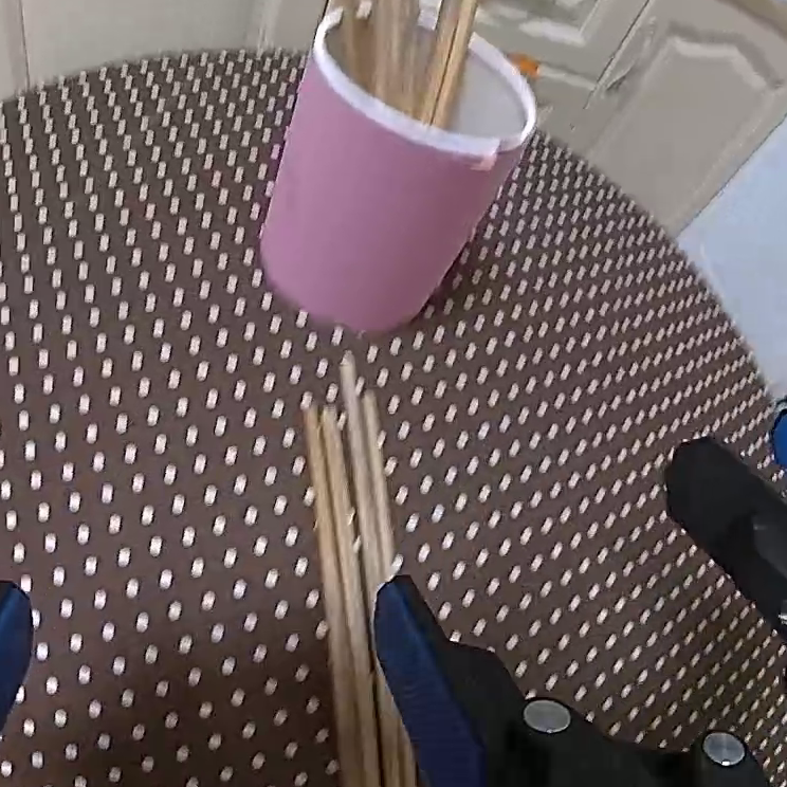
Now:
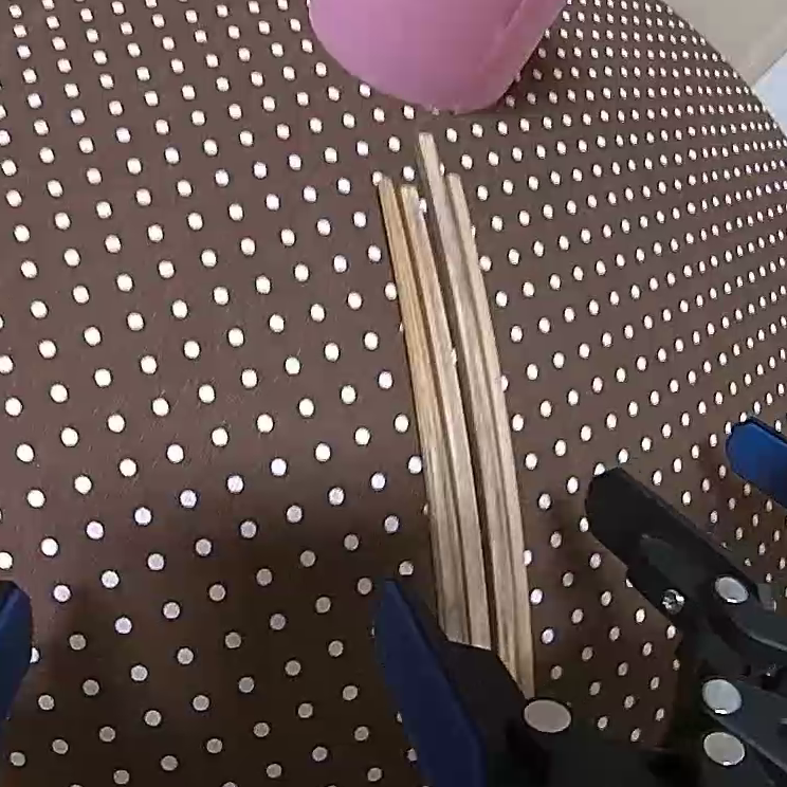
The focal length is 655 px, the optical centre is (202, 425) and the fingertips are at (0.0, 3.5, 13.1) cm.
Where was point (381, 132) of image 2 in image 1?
[312, 358]
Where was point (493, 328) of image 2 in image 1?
[390, 524]
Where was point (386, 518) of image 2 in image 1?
[298, 669]
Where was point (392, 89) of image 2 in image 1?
[325, 313]
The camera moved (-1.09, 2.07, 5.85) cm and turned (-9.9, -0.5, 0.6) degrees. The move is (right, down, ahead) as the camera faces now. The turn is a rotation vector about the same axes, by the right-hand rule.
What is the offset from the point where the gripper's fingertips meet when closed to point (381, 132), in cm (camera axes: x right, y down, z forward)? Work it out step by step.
Match in image 1: (312, 358)
Lens distortion: too large to triangulate
Depth by eye ~ 18.0 cm
Right of the camera ~ 5.5 cm
Down from the camera ~ -8.9 cm
Offset = (right, down, depth) - fingertips = (5.5, -8.9, 18.0) - (0.0, 3.5, 13.1) = (5.5, -12.4, 4.9) cm
Would the fingertips close on that exact spot? no
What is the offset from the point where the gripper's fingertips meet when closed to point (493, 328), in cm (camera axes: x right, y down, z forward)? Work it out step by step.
Match in image 1: (390, 524)
Lens distortion: too large to triangulate
Depth by eye ~ 16.7 cm
Right of the camera ~ 8.1 cm
Down from the camera ~ -2.7 cm
Offset = (right, down, depth) - fingertips = (8.1, -2.7, 16.7) - (0.0, 3.5, 13.1) = (8.1, -6.2, 3.6) cm
Would the fingertips close on that exact spot? no
